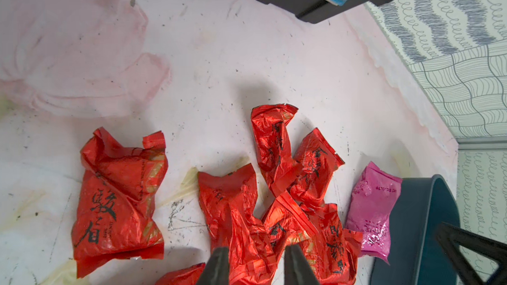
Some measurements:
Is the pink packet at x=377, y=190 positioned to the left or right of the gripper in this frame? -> Pretty sure it's right.
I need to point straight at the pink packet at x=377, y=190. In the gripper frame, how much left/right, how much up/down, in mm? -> Go 174 mm right and 144 mm down.
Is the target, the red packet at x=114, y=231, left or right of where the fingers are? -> My answer: left.
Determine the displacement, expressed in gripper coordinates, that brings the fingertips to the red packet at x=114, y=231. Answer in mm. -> The gripper should go 89 mm left, 35 mm down and 42 mm forward.
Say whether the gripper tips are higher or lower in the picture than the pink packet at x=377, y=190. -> In the picture, the gripper tips appear lower than the pink packet at x=377, y=190.
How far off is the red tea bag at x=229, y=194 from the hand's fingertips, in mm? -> That's about 107 mm.
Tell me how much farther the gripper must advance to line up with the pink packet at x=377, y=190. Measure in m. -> 0.202 m from the fingertips.
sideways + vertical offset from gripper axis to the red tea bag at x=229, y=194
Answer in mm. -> You'd move 23 mm left and 51 mm down.
